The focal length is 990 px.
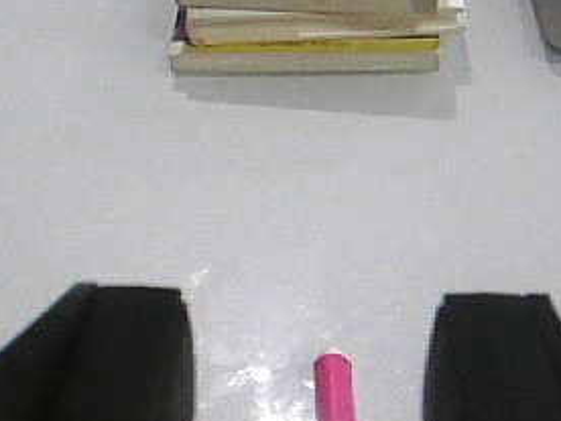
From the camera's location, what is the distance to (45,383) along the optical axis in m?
0.092

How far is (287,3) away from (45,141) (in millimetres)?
151

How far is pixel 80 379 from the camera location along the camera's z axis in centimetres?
9.8

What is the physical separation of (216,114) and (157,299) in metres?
0.439

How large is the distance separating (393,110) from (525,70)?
0.082 m

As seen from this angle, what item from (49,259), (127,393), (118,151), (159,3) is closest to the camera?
(127,393)

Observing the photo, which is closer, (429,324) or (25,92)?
(429,324)

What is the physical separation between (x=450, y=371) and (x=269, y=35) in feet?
1.541

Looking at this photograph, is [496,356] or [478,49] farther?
[478,49]

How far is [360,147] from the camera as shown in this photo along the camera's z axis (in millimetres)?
524

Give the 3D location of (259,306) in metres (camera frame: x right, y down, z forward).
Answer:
(-0.010, 0.043, 0.460)

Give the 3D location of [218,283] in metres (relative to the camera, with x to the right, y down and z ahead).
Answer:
(-0.029, 0.034, 0.470)

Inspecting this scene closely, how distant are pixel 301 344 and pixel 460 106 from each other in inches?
6.82

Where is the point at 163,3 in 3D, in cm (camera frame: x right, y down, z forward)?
(-7.3, -13.0, 61.9)

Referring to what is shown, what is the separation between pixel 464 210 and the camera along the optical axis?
490 millimetres

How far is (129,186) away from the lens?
1.690 feet

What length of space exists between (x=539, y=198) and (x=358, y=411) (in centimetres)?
14.8

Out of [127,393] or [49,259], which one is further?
[49,259]

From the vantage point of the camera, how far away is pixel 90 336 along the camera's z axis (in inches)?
4.13

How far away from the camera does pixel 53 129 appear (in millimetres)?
548

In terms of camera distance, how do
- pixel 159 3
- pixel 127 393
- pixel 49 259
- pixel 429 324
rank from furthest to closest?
pixel 159 3 → pixel 49 259 → pixel 429 324 → pixel 127 393

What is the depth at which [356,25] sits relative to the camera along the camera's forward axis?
0.548 meters

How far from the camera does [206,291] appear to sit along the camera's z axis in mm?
467
